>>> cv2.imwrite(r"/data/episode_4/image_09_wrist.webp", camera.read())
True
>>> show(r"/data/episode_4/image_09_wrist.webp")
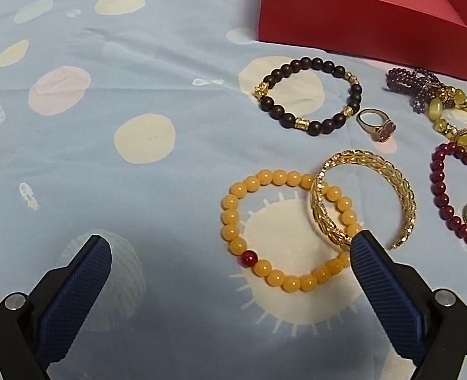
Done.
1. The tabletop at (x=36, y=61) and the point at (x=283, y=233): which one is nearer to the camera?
point at (x=283, y=233)
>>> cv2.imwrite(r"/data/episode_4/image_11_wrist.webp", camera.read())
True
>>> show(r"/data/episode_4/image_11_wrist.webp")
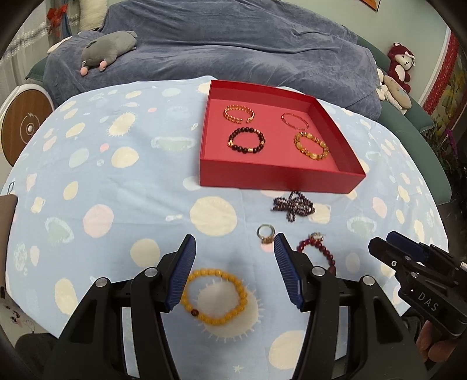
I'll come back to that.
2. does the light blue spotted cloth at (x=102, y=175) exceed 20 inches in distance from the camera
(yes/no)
No
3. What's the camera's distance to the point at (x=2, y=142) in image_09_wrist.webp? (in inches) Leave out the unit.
6.2
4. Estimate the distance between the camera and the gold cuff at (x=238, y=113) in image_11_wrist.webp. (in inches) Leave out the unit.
13.1
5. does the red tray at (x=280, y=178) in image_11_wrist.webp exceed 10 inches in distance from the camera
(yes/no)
No
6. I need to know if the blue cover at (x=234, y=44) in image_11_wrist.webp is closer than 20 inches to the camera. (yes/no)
No
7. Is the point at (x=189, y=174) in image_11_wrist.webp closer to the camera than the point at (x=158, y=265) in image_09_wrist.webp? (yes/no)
No
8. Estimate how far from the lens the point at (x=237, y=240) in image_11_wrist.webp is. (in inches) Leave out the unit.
7.5
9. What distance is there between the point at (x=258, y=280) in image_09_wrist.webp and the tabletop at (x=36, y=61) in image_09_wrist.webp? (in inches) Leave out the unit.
8.6
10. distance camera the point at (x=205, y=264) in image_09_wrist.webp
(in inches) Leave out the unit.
5.3
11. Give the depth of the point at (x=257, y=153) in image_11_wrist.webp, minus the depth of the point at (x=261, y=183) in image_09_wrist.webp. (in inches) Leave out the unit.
4.8
